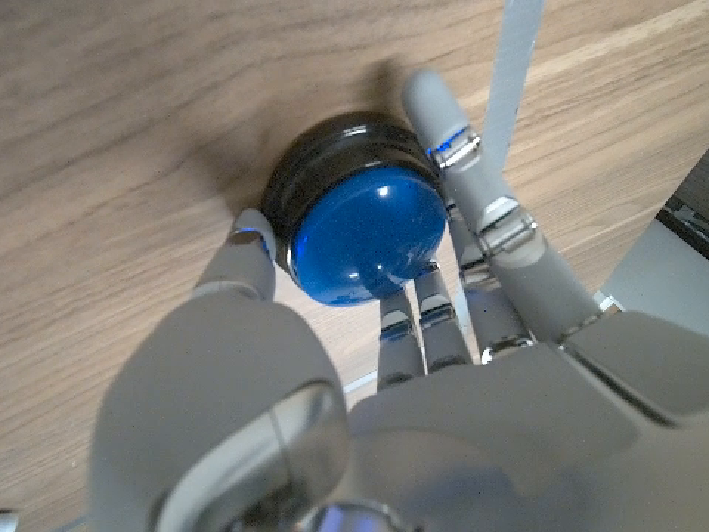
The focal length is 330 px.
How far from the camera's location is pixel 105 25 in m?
0.094

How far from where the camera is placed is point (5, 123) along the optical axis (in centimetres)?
10.0

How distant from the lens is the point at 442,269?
0.799 feet

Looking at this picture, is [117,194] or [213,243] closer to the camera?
[117,194]

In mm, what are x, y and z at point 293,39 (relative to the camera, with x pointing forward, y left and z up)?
(112, 20, 68)

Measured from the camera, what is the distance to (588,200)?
0.253 meters

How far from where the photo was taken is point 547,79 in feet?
0.519

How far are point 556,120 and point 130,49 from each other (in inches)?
7.62

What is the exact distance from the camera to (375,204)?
4.76 inches

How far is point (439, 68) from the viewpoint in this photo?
136 mm

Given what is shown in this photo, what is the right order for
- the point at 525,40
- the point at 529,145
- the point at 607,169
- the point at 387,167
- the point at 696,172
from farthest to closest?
the point at 696,172
the point at 607,169
the point at 529,145
the point at 525,40
the point at 387,167

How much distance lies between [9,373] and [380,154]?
0.200m

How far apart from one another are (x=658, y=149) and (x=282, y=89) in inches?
10.91

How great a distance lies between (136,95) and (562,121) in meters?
0.200

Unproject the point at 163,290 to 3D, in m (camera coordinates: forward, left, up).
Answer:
(0.161, 0.093, -0.011)

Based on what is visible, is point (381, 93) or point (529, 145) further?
point (529, 145)

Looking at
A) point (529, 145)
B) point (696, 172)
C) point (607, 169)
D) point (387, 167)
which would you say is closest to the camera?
point (387, 167)

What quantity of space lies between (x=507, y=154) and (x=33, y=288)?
23.1cm

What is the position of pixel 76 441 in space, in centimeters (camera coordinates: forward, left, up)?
(21.9, 18.6, -10.8)

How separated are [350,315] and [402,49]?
0.158m

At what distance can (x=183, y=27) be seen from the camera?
100 mm

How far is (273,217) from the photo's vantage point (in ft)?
0.434

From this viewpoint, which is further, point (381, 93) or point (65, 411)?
point (65, 411)
